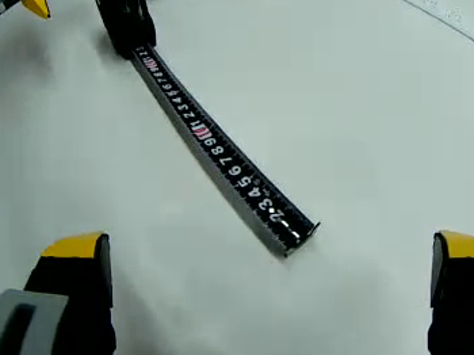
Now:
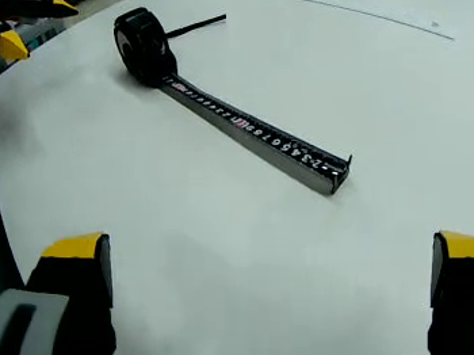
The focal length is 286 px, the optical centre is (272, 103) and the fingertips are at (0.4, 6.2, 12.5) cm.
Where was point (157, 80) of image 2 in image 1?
[130, 51]
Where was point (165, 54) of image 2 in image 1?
[144, 20]
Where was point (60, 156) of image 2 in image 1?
[30, 123]
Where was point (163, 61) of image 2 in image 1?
[140, 28]
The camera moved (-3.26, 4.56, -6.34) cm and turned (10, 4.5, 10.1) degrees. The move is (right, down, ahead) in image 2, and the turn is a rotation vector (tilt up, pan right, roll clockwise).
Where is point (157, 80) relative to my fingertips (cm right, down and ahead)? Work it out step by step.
Same point in image 1: (130, 51)
Lens distortion: too large to triangulate
Estimated depth: about 31.8 cm
Right of the camera: about -13.5 cm
Down from the camera: about -2.6 cm
Offset = (right, down, depth) - fingertips = (-13.5, -2.6, 31.8) - (0.4, 6.2, 12.5) = (-13.9, -8.8, 19.3) cm
Between the fingers? no
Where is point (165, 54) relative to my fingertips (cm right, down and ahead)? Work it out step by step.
Same point in image 1: (144, 20)
Lens distortion: too large to triangulate
Estimated depth: about 31.9 cm
Right of the camera: about -12.6 cm
Down from the camera: about -5.7 cm
Offset = (right, down, depth) - fingertips = (-12.6, -5.7, 31.9) - (0.4, 6.2, 12.5) = (-13.0, -11.9, 19.4) cm
Between the fingers? no
